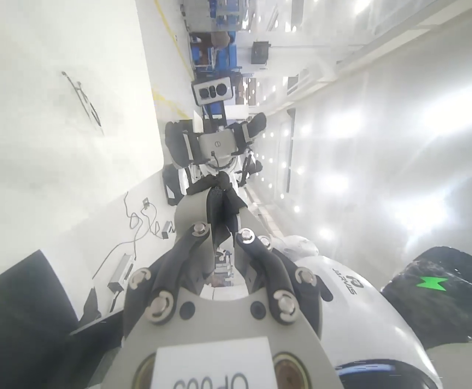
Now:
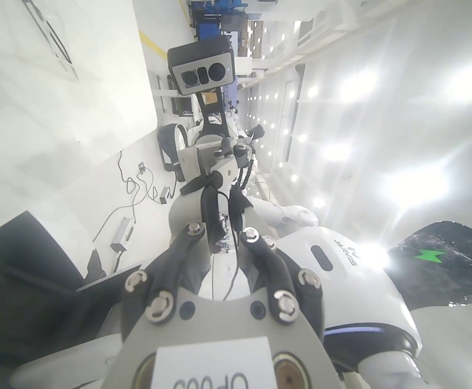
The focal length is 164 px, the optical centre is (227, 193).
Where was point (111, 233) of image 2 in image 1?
[111, 271]
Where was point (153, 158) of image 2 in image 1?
[157, 193]
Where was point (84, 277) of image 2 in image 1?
[79, 318]
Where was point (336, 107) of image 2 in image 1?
[328, 142]
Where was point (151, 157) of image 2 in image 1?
[156, 193]
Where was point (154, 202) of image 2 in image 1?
[156, 237]
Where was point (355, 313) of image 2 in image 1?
[360, 349]
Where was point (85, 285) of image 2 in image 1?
[80, 327]
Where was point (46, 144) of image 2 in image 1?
[73, 186]
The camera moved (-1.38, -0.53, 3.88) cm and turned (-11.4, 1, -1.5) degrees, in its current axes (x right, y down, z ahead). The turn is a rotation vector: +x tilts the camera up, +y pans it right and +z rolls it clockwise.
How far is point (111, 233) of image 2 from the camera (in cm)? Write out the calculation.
In image 1: (111, 271)
Lens distortion: small
Without the rotation = (111, 271) rotated by (11.4, -1, 1.5) degrees = (113, 232)
Parallax in x = 113 - 111 = 2 px, too small to triangulate
Estimated depth: about 134.7 cm
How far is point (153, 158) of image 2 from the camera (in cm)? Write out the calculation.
In image 1: (157, 193)
Lens distortion: small
Without the rotation = (157, 193) rotated by (11.4, -1, 1.5) degrees = (153, 158)
Parallax in x = 153 - 153 = 0 px, too small to triangulate
Estimated depth: about 215.8 cm
